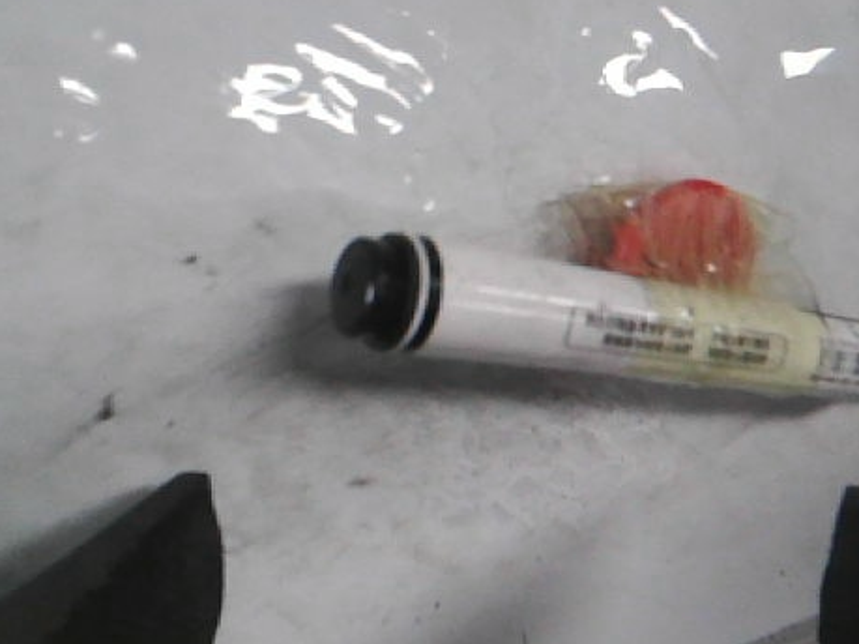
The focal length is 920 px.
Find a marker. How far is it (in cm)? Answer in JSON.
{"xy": [408, 292], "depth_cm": 11.2}
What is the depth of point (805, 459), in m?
0.199
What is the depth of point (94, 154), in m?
0.113
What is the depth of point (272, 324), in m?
0.131
